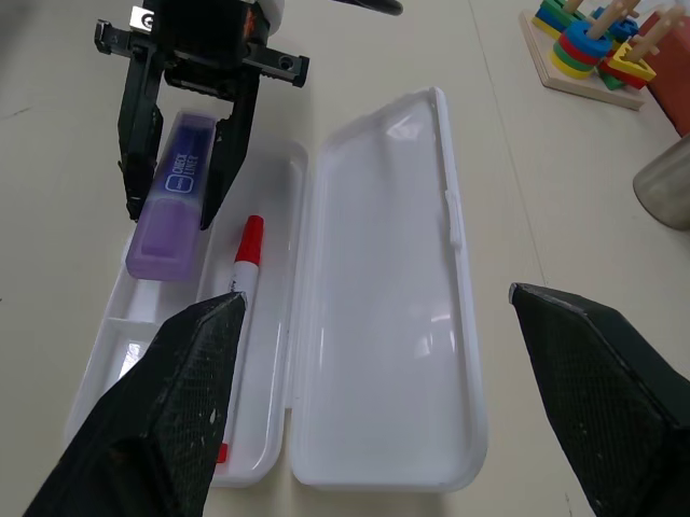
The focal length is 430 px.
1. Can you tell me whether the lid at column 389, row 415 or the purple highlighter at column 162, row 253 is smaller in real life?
purple highlighter
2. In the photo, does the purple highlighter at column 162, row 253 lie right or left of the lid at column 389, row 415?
left
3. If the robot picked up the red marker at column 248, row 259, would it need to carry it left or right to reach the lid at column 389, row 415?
right
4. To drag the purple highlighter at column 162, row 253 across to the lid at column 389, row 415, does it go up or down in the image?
down
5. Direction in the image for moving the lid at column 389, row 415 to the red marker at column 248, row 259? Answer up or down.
up
